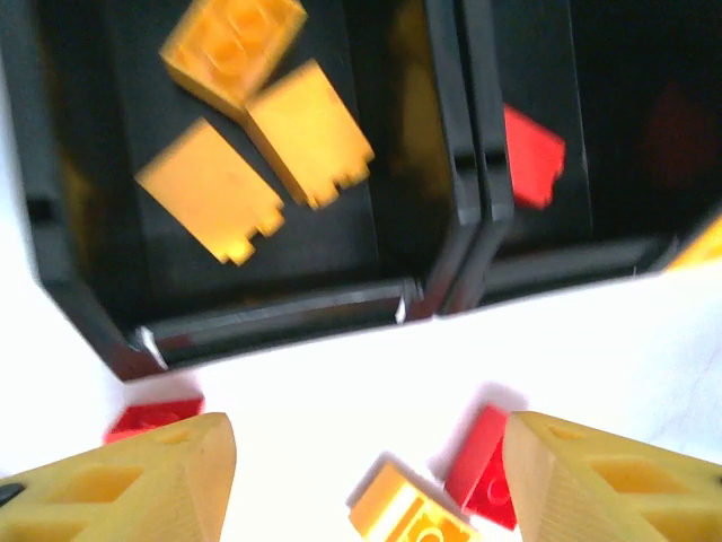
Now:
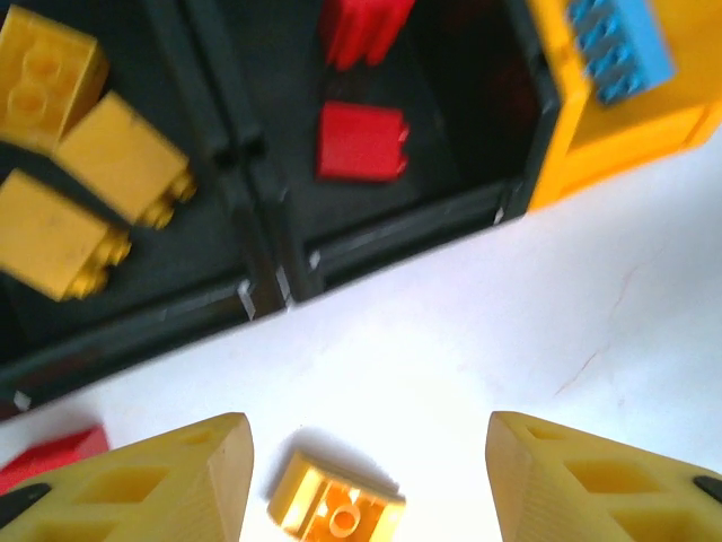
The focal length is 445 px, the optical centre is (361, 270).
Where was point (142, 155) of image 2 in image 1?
[332, 131]
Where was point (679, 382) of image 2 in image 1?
out of view
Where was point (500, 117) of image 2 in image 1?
[674, 174]
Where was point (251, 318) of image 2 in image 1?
[398, 321]
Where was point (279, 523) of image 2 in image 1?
[363, 533]
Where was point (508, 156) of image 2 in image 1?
[670, 213]
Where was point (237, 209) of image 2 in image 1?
[463, 214]
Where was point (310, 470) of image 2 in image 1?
[408, 485]
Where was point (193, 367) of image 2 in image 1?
[306, 356]
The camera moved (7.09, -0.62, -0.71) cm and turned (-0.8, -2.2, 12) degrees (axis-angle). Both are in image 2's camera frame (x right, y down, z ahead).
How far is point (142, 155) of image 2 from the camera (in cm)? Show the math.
Match in image 1: (332, 131)
Lens distortion: small
With the camera's turn undone = (332, 131) rotated by (0.8, 2.2, -12) degrees = (320, 132)
Disparity in x = 320 - 142 = 178 px
Pixels from centre = 320 - 361 = -41 px
Depth = (focal length * move right - pixels from centre * move ahead) / disparity = (445 * 7.09 - (-41) * (-0.71)) / 178 = (3155.05 - 29.11) / 178 = 3125.94 / 178 = 17.6 cm
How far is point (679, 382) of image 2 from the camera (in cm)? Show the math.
Match in image 1: out of view, so can't triangulate
Depth ~ 27.4 cm
